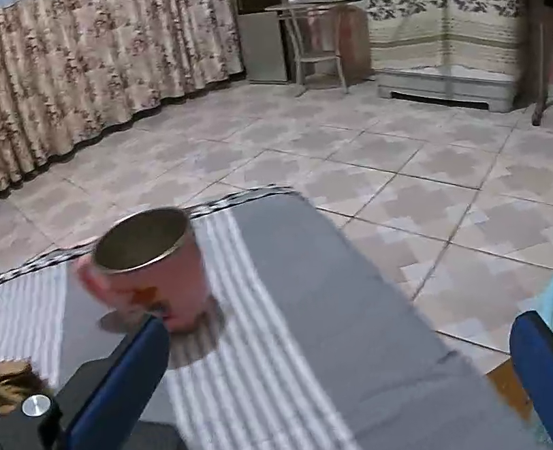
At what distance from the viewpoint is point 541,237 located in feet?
3.19

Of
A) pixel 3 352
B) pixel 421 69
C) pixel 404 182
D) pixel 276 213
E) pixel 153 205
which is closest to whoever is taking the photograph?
pixel 3 352

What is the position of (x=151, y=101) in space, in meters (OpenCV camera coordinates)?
(-0.831, -0.785, 2.583)

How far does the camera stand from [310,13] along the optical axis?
2.35 metres

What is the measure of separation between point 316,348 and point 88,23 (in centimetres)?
248.7

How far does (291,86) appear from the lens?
2.58m

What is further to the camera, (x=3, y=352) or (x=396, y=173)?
(x=396, y=173)

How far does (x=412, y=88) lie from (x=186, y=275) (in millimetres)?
1979

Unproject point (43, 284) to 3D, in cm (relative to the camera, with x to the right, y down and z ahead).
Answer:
(-22.9, 6.0, 36.5)

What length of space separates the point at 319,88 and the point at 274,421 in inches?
96.07

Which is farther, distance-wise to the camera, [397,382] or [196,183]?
[196,183]

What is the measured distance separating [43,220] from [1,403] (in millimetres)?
1653

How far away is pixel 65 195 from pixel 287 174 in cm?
106.9

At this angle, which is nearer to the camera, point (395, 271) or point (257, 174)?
point (395, 271)

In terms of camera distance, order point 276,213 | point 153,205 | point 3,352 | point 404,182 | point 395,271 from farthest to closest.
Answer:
point 153,205 > point 404,182 > point 395,271 > point 276,213 > point 3,352

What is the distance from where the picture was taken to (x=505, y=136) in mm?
1512

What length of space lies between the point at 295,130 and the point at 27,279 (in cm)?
164.9

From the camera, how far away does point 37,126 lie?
6.756ft

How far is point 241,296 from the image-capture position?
0.31 metres

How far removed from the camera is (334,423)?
21.0 centimetres

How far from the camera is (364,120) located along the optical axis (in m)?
1.88

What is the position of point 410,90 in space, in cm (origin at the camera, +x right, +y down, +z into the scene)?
(66.7, -68.2, 197.9)

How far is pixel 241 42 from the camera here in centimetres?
276.9
